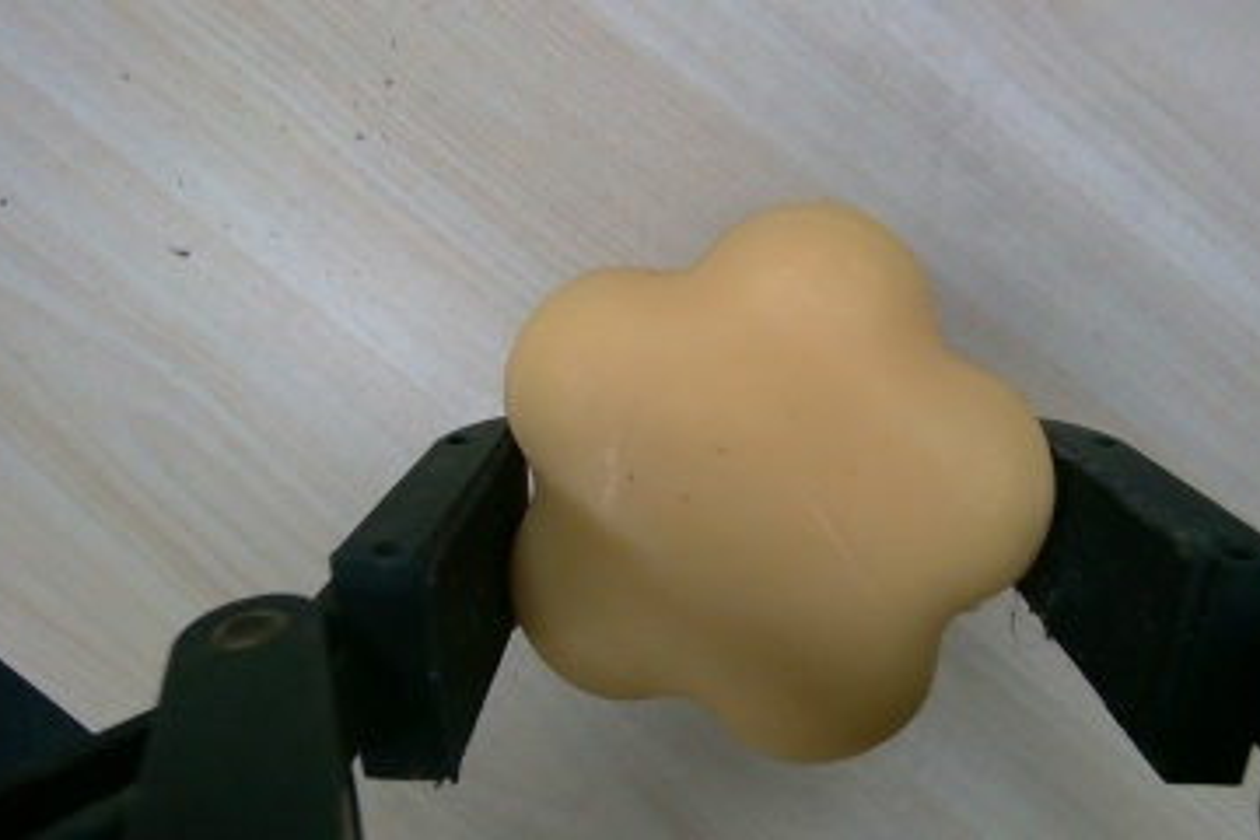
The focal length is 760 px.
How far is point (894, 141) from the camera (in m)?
0.144
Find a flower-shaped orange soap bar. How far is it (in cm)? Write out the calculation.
Pixel: (792, 470)
Edges: (588, 277), (919, 702)
Size in the image = sqrt((919 - 588)^2 + (702 - 277)^2) = 539 px
Physical size ≈ 5.3 cm
Distance from the camera = focal length * physical size / size in the image = 760 * 5.3 / 539 = 7.5 cm
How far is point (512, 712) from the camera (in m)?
0.161
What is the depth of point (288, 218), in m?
0.156
